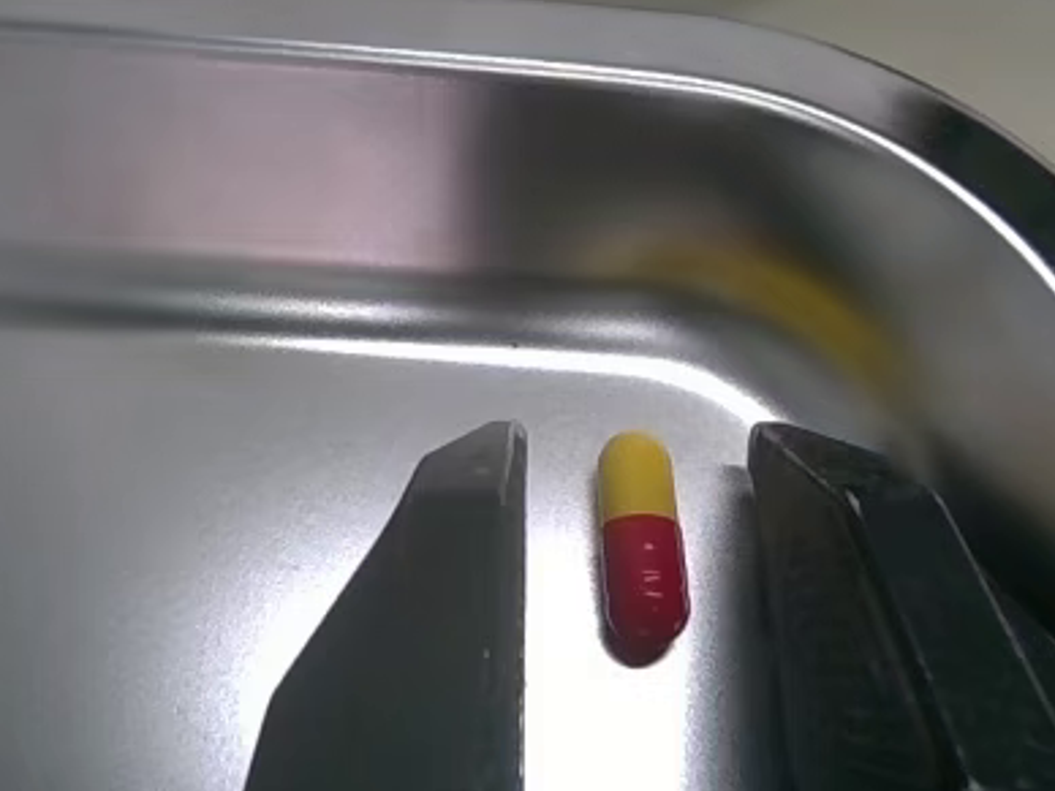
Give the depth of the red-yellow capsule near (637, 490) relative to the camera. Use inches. About 4.0 in.
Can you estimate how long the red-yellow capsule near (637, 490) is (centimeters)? About 2.2 cm.
